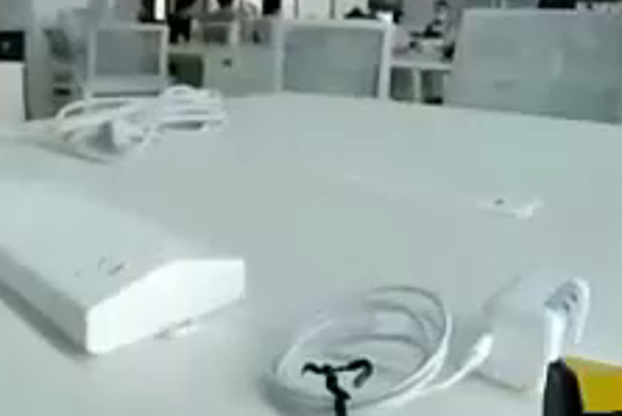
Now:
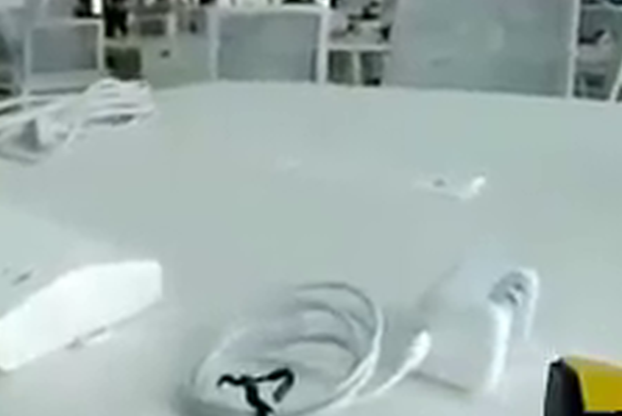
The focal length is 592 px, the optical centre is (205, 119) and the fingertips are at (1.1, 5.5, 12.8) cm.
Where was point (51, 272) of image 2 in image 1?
[143, 265]
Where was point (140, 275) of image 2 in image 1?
[226, 272]
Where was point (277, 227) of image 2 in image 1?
[347, 235]
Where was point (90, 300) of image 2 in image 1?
[178, 293]
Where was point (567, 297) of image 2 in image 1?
[612, 312]
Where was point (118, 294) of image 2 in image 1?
[205, 289]
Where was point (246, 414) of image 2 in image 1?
[326, 401]
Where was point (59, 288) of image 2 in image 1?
[151, 281]
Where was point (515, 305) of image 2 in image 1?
[569, 313]
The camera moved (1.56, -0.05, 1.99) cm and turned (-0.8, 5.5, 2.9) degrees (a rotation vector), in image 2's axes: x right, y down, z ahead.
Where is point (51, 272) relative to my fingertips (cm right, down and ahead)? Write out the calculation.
In image 1: (143, 265)
Lens distortion: too large to triangulate
Estimated depth: about 24.1 cm
Right of the camera: about -6.5 cm
Down from the camera: about 6.5 cm
Offset = (right, down, depth) - fingertips = (-6.5, 6.5, 24.1) - (1.1, 5.5, 12.8) = (-7.6, 1.0, 11.3) cm
Between the fingers? no
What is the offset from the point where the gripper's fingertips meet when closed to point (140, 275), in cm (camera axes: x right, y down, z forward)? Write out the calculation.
In image 1: (226, 272)
Lens distortion: small
With the camera's turn undone = (226, 272) rotated by (0.8, -5.5, -2.9) degrees = (177, 263)
Parallax in x = 177 - 140 = 37 px
Pixels from centre = 177 - 205 = -28 px
Depth = (focal length * move right - pixels from centre * move ahead) / parallax = (592 * 1.56 - (-28) * 1.99) / 37 = (923.52 - (-55.72)) / 37 = 979.24 / 37 = 26.5 cm
Right of the camera = (x - centre x) * depth / focal length = (140 - 205) * 26.5 / 592 = -2.9 cm
Down from the camera = (y - centre y) * depth / focal length = (275 - 119) * 26.5 / 592 = 7.0 cm
Offset = (right, down, depth) - fingertips = (-2.9, 7.0, 26.5) - (1.1, 5.5, 12.8) = (-4.0, 1.5, 13.7) cm
Between the fingers? no
